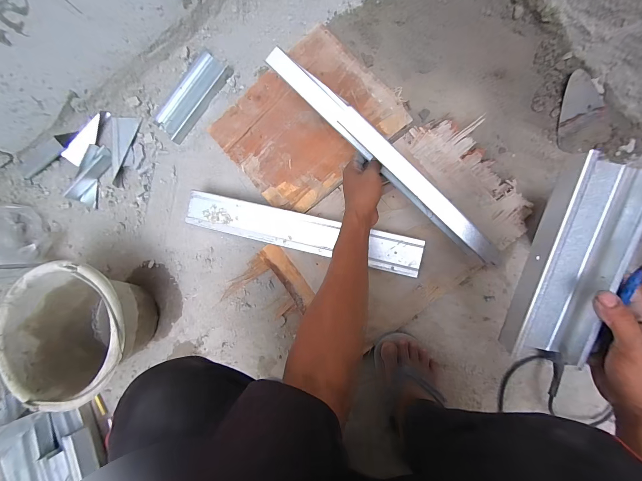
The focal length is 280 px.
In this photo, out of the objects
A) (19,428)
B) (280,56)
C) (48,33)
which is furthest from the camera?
(19,428)

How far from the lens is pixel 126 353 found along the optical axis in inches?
22.14

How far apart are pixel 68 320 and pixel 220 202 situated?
1.378 ft

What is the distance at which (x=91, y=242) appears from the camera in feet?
2.325

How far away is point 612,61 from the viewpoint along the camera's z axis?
49.8cm

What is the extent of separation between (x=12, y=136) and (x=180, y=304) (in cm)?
57.1

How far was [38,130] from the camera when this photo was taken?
2.273ft

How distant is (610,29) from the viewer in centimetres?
47.7

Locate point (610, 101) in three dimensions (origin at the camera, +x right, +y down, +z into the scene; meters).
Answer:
(0.542, -0.261, 0.523)

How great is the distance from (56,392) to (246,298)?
1.295 ft

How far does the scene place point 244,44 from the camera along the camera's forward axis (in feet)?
2.187

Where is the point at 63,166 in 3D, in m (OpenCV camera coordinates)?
(-0.675, -0.193, 0.732)

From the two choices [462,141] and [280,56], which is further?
[462,141]

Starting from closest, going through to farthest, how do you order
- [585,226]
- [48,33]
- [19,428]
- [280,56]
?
[585,226]
[280,56]
[48,33]
[19,428]

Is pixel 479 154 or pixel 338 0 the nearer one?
pixel 479 154

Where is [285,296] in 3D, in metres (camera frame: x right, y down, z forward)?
(-0.079, 0.124, 0.613)

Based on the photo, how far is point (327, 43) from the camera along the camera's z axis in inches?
24.40

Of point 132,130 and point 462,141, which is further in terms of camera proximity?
point 132,130

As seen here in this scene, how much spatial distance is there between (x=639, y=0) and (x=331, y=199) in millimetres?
563

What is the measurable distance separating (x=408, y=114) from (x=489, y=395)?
586 millimetres

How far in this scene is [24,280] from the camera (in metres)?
0.520

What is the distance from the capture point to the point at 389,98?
0.595 metres

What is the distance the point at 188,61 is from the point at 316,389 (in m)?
0.784
